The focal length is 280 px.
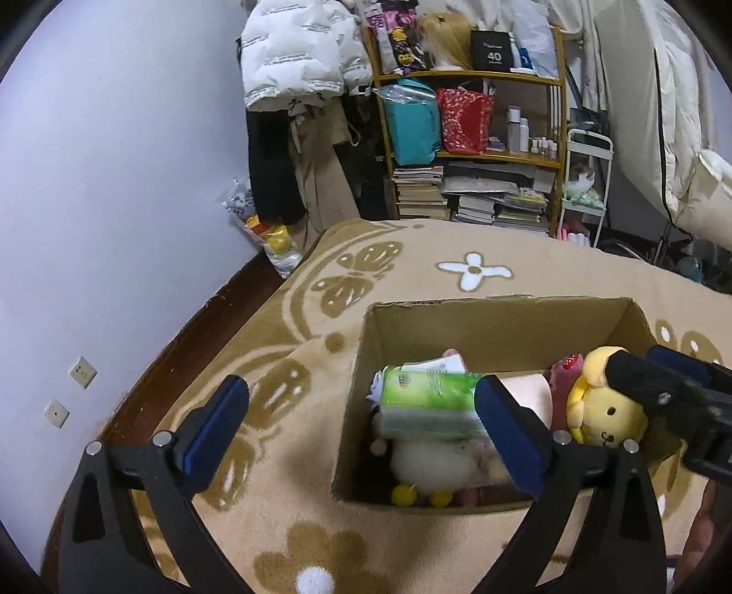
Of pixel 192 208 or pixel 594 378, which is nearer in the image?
pixel 594 378

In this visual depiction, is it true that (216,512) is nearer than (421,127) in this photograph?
Yes

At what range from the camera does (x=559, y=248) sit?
41.3 centimetres

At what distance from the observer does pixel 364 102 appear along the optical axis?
3.170 feet

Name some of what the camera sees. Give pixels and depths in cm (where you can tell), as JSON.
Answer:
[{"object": "open cardboard box", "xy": [503, 325], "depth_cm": 20.8}, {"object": "white plush", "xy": [430, 466], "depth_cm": 14.6}, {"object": "blanket", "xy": [284, 379], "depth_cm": 31.0}, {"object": "green tissue pack", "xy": [426, 402], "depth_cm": 15.8}, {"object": "yellow dog plush", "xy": [604, 407]}, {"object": "cluttered wooden shelf", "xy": [476, 151], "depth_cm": 87.9}]

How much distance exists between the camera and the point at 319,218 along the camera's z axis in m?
1.132

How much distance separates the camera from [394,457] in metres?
0.160

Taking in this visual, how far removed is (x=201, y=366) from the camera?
0.978 m

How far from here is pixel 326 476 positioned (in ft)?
0.729

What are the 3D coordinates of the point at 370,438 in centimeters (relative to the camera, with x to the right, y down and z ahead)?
(0.6, 10.3, 18.8)

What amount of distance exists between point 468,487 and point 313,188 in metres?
1.089

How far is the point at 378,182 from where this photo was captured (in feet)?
3.659

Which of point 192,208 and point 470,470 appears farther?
point 192,208

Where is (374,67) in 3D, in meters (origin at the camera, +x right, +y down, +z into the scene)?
(0.046, -0.817, 0.749)

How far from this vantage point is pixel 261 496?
208 mm

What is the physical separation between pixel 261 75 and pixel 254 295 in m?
0.952

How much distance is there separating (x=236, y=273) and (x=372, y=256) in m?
0.914

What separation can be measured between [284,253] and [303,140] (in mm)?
475
